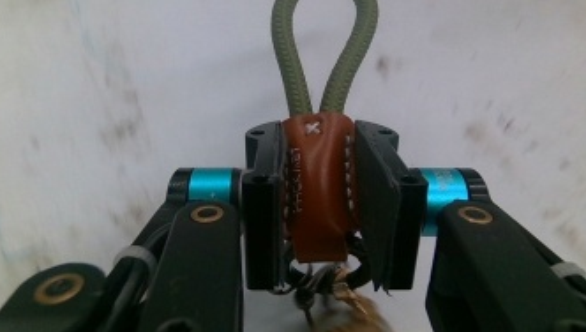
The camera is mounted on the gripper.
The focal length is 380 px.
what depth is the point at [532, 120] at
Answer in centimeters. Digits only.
17.4
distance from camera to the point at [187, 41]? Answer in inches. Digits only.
7.1
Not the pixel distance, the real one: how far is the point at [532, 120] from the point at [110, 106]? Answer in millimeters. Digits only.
186
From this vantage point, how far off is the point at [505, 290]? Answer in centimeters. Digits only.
5.6
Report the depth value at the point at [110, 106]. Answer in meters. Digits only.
0.160
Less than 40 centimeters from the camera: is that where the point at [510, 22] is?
yes
